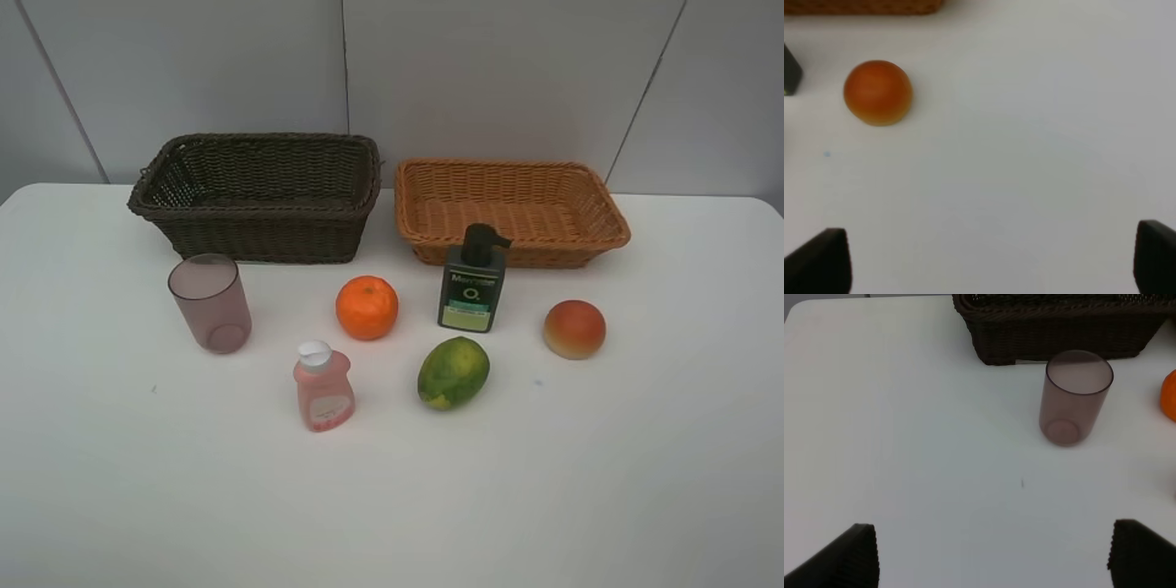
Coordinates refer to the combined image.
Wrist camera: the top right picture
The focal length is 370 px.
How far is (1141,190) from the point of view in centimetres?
36.8

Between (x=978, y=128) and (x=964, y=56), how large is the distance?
94mm

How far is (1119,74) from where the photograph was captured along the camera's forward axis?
422 millimetres

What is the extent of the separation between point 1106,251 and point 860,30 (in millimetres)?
354

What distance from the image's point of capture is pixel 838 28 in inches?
16.92

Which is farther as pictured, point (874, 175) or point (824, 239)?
point (874, 175)

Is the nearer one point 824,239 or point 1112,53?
point 824,239

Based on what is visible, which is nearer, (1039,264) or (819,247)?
(819,247)

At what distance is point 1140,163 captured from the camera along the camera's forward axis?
379 mm

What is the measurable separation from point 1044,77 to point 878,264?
10.20 inches

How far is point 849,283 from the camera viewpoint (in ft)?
0.392

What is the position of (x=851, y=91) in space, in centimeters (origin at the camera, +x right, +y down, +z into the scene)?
(-12.0, -5.4, 34.7)

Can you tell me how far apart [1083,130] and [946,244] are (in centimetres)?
18.4

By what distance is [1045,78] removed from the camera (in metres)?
0.415

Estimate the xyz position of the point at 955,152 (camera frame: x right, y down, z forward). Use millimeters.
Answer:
(-25, 3, 374)

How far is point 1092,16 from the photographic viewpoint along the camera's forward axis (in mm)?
455

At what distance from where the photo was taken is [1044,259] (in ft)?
1.107
